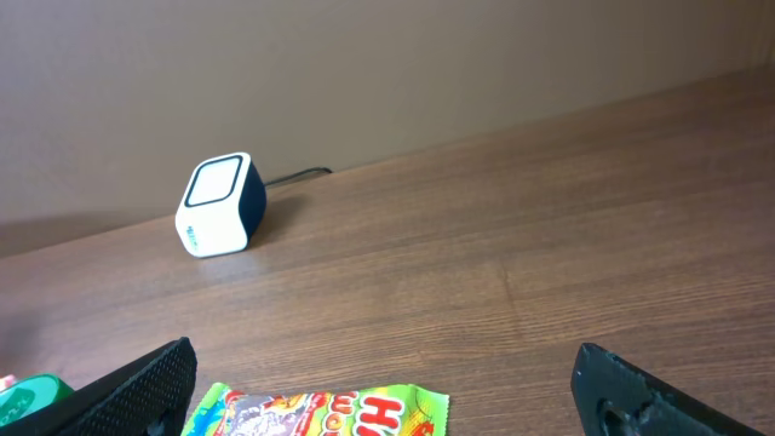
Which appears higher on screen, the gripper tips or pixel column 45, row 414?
the gripper tips

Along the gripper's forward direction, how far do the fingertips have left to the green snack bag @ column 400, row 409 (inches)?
3.7 inches

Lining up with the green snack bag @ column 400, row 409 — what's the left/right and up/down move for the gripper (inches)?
0.4 inches right, then 5.2 inches down

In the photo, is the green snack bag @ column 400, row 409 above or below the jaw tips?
below

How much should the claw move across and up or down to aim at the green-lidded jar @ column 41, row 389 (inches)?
8.4 inches left, then 5.0 inches down

